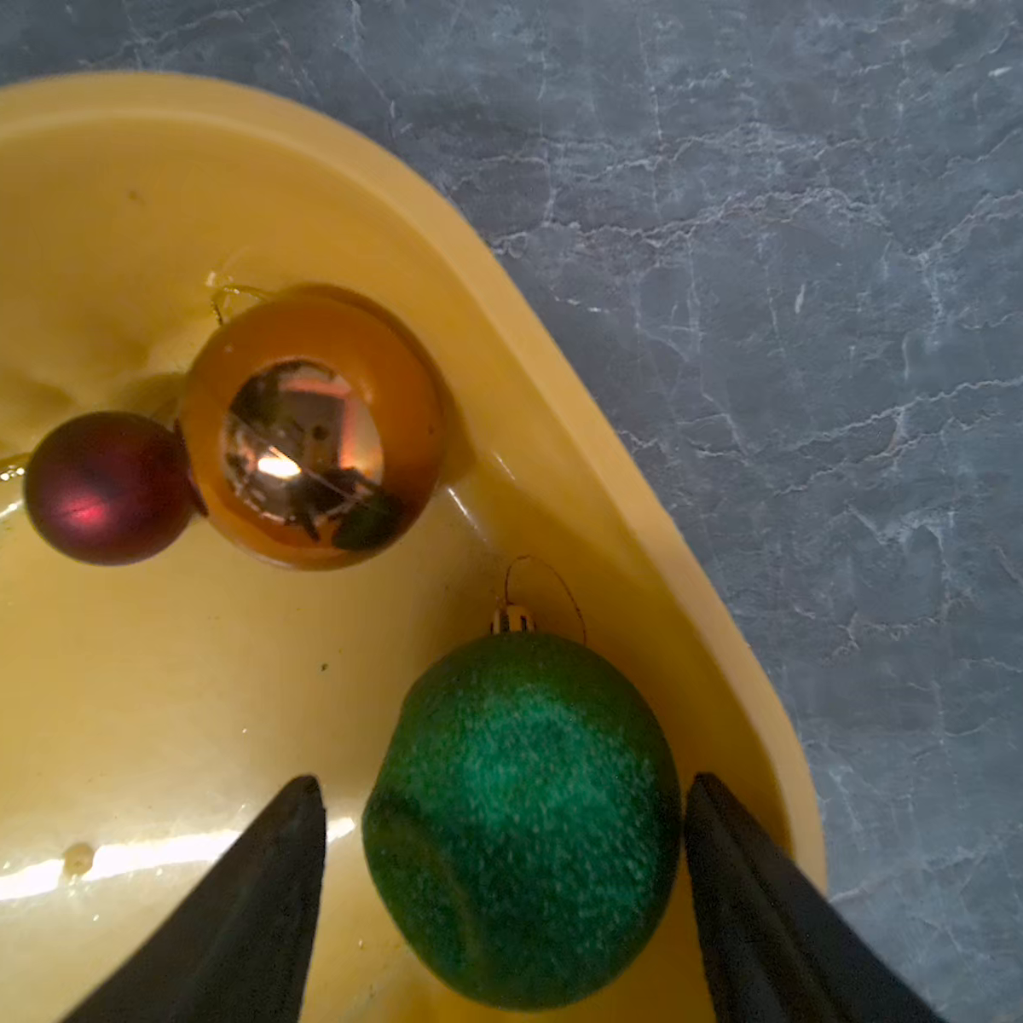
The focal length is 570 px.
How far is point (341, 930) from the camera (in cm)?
13.1
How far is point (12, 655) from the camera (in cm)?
12.2
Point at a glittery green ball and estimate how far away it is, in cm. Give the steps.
Pixel: (524, 815)
Edges: (388, 746), (669, 901)
Apparent span = sqrt((669 - 388)^2 + (901 - 746)^2) = 321 px
True span: about 4.7 cm
Distance from the camera = focal length * true span / apparent span = 570 * 4.7 / 321 = 8.3 cm
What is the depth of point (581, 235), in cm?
15.0
